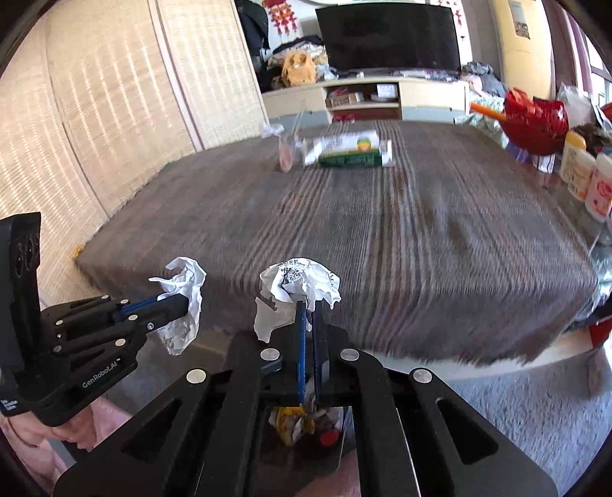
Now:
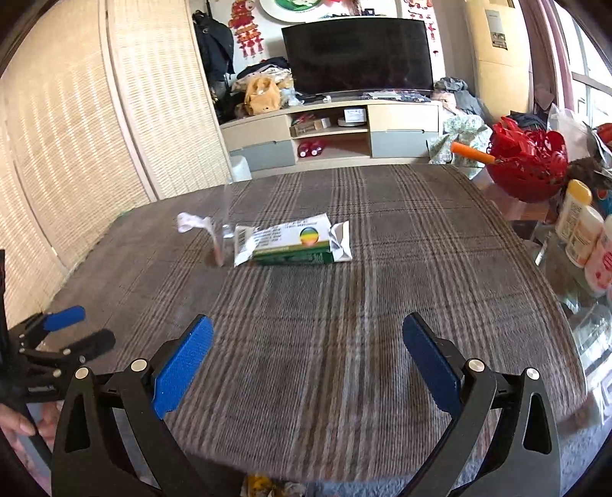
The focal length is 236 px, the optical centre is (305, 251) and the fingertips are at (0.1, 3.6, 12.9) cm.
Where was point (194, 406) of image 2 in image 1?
[271, 251]
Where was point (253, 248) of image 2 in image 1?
[320, 152]
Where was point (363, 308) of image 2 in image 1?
[407, 188]
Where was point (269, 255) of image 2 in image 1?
[332, 157]
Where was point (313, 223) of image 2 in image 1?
[366, 136]
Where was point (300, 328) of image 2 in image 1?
[361, 198]
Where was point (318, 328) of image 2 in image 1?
[375, 197]
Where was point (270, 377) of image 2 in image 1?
[341, 224]
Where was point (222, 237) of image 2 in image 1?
[293, 146]
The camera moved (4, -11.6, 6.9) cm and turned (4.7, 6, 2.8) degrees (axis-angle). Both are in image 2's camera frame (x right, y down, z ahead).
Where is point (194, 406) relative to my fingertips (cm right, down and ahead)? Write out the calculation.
In image 1: (271, 251)
Lens distortion: too large to triangulate
Estimated depth ≈ 15.9 cm
Right of the camera ≈ -9.8 cm
Down from the camera ≈ 13.8 cm
From the fingertips = (right, down, depth) − fingertips = (-9.8, 13.8, 15.9) − (0.1, 3.6, 12.9) = (-9.9, 10.2, 3.0) cm
Would closing now pinch that exact spot? no
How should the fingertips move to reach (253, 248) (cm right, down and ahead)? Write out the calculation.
In image 1: (320, 152)
Lens distortion: too large to triangulate
Estimated depth ≈ 27.0 cm
Right of the camera = (x − centre x) × depth / focal length = (253 − 305) × 27.0 / 236 = -5.9 cm
Down from the camera = (y − centre y) × depth / focal length = (248 − 251) × 27.0 / 236 = -0.3 cm
From the fingertips = (right, down, depth) − fingertips = (-5.9, -0.3, 27.0) − (0.1, 3.6, 12.9) = (-6.0, -3.9, 14.1) cm
Would closing now pinch that exact spot? no
